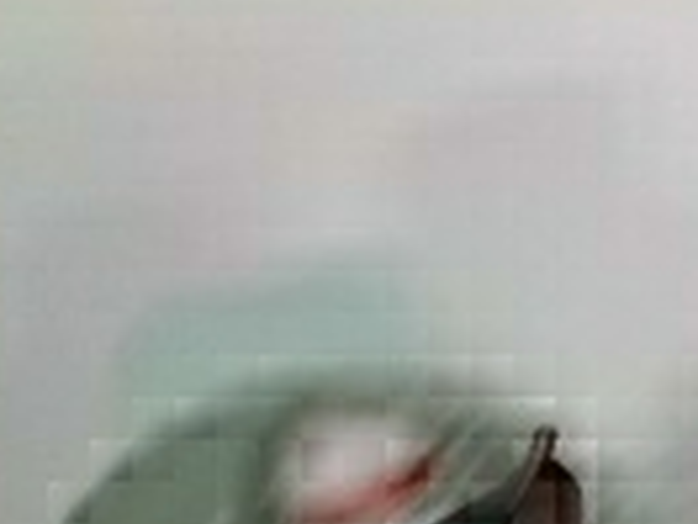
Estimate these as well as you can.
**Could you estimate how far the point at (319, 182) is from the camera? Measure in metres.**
It's 0.425 metres away.

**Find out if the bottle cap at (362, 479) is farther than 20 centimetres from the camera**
yes

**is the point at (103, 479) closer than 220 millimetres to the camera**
no

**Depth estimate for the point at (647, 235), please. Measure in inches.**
16.3 inches or so.

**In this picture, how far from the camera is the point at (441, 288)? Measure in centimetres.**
Approximately 42.2 centimetres.

